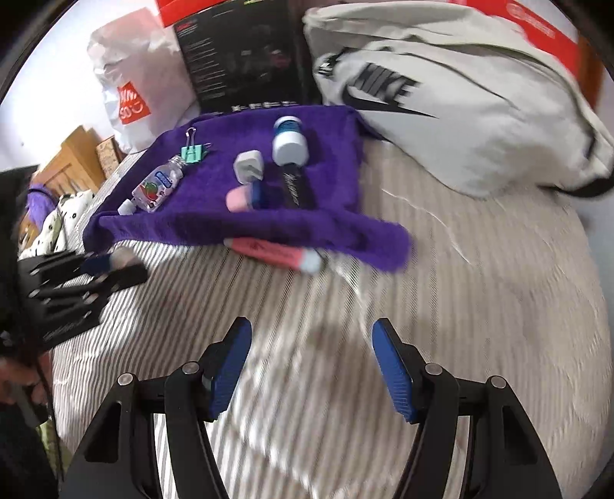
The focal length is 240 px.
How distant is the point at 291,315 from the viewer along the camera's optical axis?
16.4 centimetres

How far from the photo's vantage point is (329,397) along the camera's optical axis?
0.128m

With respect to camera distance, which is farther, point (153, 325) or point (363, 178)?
point (363, 178)

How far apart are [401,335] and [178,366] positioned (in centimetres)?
16.8

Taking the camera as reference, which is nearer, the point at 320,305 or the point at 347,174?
the point at 320,305

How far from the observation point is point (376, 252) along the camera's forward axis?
6.45 inches

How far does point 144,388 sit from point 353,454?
0.124m

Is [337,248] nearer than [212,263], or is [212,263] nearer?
[337,248]

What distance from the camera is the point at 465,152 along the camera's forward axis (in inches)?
6.74

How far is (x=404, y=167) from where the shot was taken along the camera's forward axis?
24.2cm

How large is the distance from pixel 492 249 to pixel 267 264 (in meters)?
0.207

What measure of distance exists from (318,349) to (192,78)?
475 mm

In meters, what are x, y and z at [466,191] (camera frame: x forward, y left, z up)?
(0.205, -0.169, 0.064)

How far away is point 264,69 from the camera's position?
0.297 meters

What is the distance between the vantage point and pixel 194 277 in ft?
0.637

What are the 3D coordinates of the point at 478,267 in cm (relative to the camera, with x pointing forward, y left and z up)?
(16.3, -14.6, -1.4)

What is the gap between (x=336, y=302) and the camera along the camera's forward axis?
0.165 metres

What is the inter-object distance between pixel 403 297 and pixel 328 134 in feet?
0.717

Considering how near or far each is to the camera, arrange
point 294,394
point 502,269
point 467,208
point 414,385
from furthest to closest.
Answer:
point 467,208 → point 502,269 → point 294,394 → point 414,385

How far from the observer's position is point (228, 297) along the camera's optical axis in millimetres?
178

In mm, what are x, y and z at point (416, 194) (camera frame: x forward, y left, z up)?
(217, -110, 57)

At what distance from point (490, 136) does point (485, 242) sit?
99mm

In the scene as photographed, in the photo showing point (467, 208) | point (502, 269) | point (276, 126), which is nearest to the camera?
point (502, 269)
